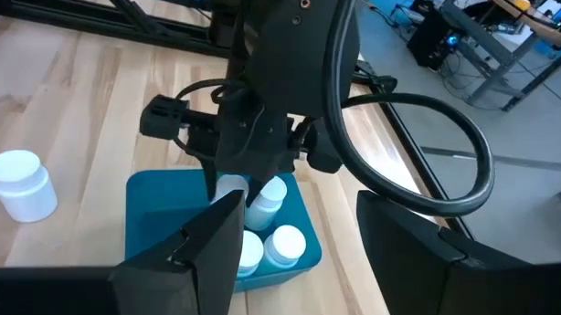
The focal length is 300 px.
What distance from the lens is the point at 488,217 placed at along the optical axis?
2.000 m

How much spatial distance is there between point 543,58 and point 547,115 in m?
0.684

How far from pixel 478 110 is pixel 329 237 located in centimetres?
337.5

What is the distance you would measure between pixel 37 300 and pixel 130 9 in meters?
0.587

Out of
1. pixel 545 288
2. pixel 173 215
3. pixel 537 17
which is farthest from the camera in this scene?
pixel 537 17

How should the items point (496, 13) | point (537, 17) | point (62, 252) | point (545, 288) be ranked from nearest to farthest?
point (545, 288) → point (62, 252) → point (537, 17) → point (496, 13)

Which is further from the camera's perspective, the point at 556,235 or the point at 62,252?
the point at 556,235

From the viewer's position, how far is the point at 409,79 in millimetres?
3014

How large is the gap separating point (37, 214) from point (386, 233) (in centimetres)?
34.5

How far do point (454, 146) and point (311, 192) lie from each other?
2.452 meters

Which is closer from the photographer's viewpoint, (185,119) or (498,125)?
(185,119)

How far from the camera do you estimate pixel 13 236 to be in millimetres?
283

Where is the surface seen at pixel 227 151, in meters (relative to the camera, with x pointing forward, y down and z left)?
(0.218, -0.005, 0.039)

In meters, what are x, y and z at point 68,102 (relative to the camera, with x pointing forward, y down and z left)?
(0.405, -0.076, 0.293)

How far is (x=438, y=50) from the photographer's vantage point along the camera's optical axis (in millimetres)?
3256

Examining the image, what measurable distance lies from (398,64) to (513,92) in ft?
3.992

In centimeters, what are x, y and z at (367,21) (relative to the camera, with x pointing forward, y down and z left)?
(377.8, -174.4, -111.9)

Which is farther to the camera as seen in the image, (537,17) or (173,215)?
(537,17)

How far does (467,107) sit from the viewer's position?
302.0 cm

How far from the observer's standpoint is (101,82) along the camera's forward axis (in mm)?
449

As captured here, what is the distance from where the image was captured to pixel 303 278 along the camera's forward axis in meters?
0.355

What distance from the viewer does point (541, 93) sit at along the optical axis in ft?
13.283

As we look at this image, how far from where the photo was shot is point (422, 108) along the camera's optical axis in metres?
2.700
